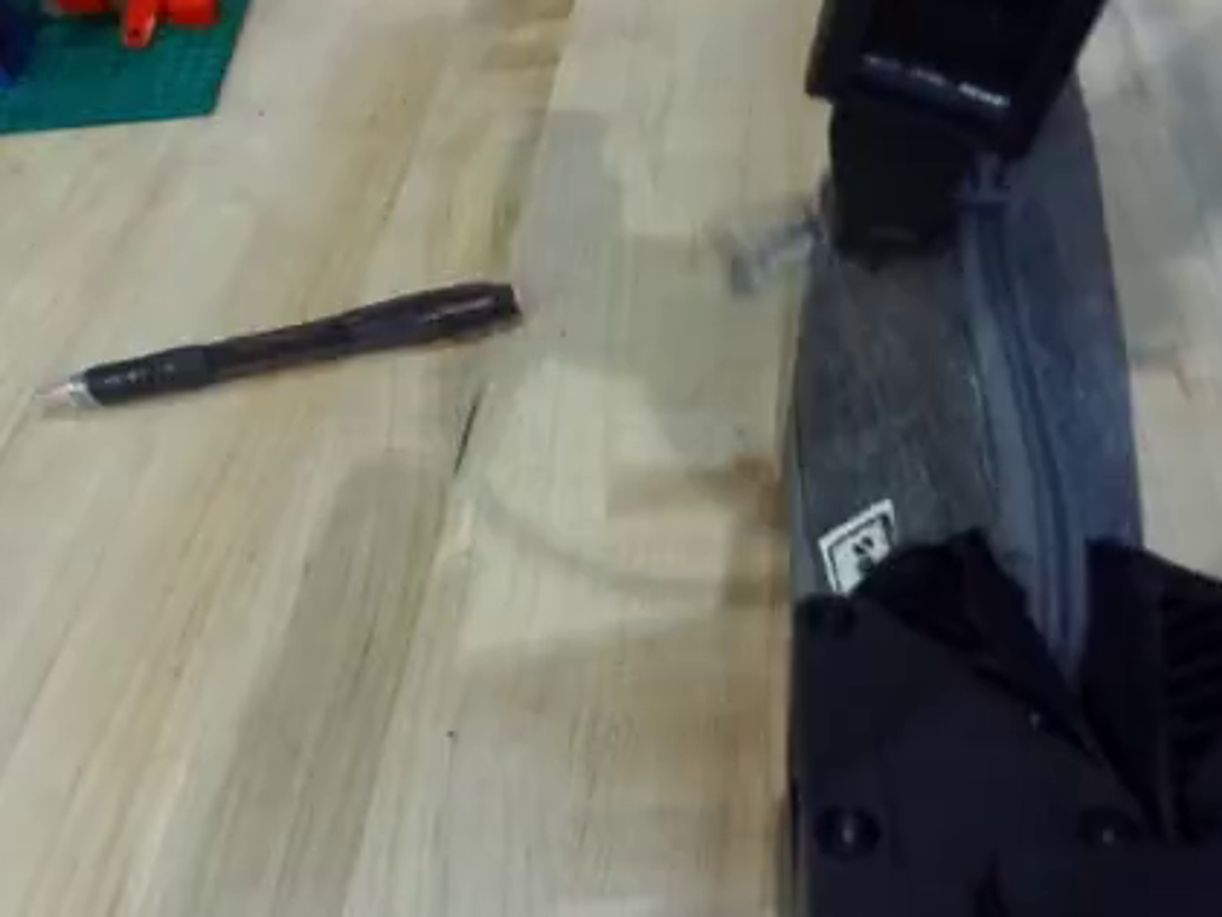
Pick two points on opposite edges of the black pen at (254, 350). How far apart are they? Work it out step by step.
Physical span ~ 14.9 cm
Edge pixels: (38, 394), (516, 299)
Span in pixels = sqrt((516 - 38)**2 + (394 - 299)**2) = 487 px
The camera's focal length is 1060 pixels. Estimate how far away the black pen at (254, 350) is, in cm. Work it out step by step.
Depth = focal length * physical span / span in pixels = 1060 * 14.9 / 487 = 32.4 cm
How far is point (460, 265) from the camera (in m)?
0.351
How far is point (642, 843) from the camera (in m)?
0.238
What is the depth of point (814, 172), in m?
0.374
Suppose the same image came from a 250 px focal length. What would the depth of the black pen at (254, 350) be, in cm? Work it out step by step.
Depth = focal length * physical span / span in pixels = 250 * 14.9 / 487 = 7.6 cm
